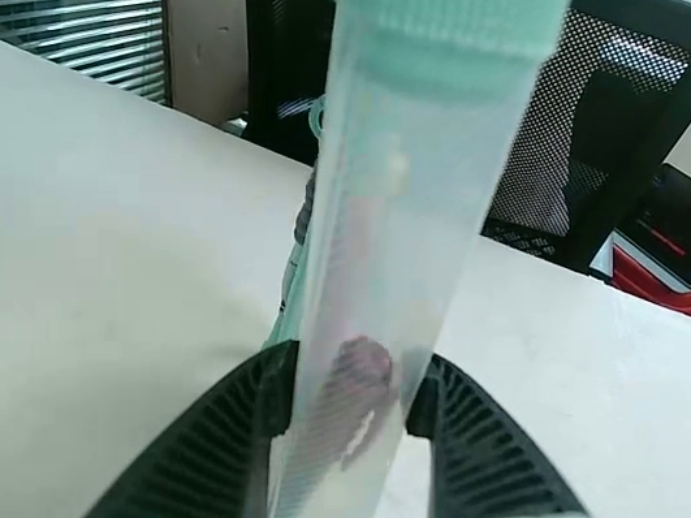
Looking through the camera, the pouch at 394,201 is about 4 inches away.
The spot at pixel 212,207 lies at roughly 14 inches from the camera.
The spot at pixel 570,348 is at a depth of 13 inches.
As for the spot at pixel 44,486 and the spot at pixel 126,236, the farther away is the spot at pixel 126,236.
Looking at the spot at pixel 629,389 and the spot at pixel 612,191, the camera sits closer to the spot at pixel 629,389.
